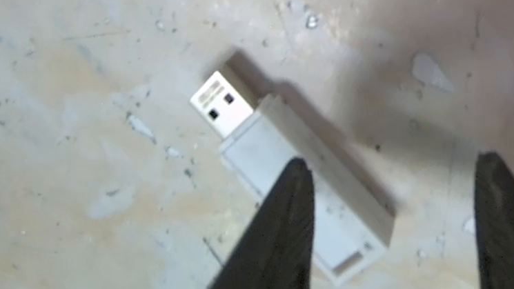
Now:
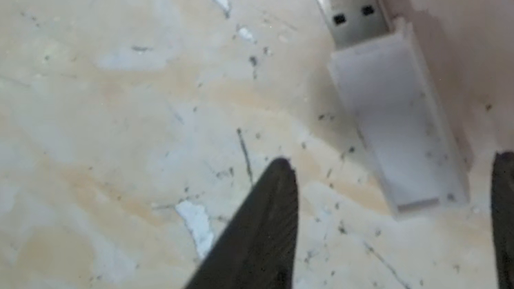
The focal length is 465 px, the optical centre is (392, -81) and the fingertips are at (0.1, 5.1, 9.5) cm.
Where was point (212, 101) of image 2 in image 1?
[175, 219]
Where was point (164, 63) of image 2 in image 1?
[131, 198]
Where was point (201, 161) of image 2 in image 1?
[191, 277]
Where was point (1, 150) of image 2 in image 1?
out of view
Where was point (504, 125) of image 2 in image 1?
[399, 160]
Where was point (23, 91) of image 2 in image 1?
[54, 257]
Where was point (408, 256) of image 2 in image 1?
out of view
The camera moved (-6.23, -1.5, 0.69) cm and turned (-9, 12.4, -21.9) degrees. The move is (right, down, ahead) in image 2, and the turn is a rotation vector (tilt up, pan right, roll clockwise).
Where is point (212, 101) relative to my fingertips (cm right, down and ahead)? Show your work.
Same point in image 1: (175, 219)
Lens distortion: small
Corrected for the turn = (175, 219) rotated by (9, -12.4, 21.9) degrees = (-35, 37)
Parallax in x = -35 - 212 = -247 px
Pixels from centre = -35 - 392 = -427 px
Depth = (focal length × move right - pixels from centre × move ahead) / parallax = (465 × (-6.23) - (-427) × 0.69) / (-247) = (-2896.95 - (-294.63)) / (-247) = -2602.32 / (-247) = 10.5 cm
Right of the camera ≈ -4.1 cm
Down from the camera ≈ 3.8 cm
From the fingertips = (right, down, depth) - fingertips = (-4.1, 3.8, 10.5) - (0.1, 5.1, 9.5) = (-4.2, -1.3, 1.0) cm
Between the fingers? maybe
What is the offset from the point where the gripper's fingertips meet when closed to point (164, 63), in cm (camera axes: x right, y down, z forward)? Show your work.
Same point in image 1: (131, 198)
Lens distortion: small
Corrected for the turn = (131, 198) rotated by (9, -12.4, 21.9) degrees = (-84, 2)
Parallax in x = -84 - 164 = -248 px
Pixels from centre = -84 - 392 = -476 px
Depth = (focal length × move right - pixels from centre × move ahead) / parallax = (465 × (-6.23) - (-476) × 0.69) / (-248) = (-2896.95 - (-328.44)) / (-248) = -2568.51 / (-248) = 10.4 cm
Right of the camera ≈ -5.1 cm
Down from the camera ≈ 3.0 cm
From the fingertips = (right, down, depth) - fingertips = (-5.1, 3.0, 10.4) - (0.1, 5.1, 9.5) = (-5.2, -2.1, 0.9) cm
Between the fingers? no
